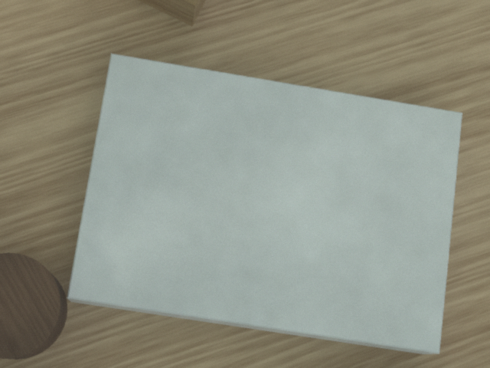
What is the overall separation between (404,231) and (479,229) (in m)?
0.06

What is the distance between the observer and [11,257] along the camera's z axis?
49.0cm

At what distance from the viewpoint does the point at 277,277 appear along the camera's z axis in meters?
0.52

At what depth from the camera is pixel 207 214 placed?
52.1cm

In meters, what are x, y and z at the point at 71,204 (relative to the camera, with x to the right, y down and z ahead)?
(-0.102, 0.012, 0.545)

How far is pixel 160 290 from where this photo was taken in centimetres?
51.0

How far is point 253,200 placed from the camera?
0.53 m

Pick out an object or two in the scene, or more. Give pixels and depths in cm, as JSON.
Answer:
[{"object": "box", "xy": [269, 206], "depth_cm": 52.5}]

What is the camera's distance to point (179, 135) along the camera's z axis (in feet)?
1.73

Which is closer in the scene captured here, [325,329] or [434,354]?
[325,329]

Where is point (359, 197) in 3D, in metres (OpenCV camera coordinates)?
(0.066, 0.008, 0.532)

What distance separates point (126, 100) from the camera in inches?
20.81

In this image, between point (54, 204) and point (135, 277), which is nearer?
point (135, 277)

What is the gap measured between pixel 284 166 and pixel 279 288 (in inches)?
2.75

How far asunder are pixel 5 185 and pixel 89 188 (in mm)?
60

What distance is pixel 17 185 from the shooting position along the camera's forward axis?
544mm

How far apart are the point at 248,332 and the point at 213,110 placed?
13.1 cm
